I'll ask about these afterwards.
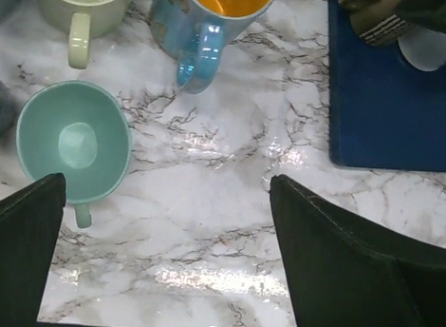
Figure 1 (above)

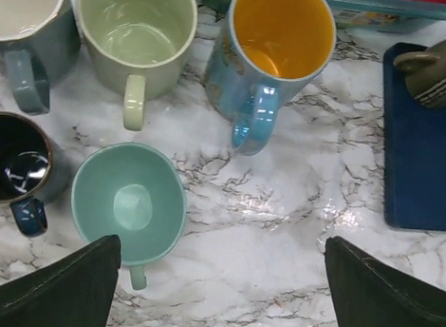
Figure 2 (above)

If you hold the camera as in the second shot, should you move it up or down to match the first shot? down
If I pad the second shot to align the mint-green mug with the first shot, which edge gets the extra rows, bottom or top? bottom
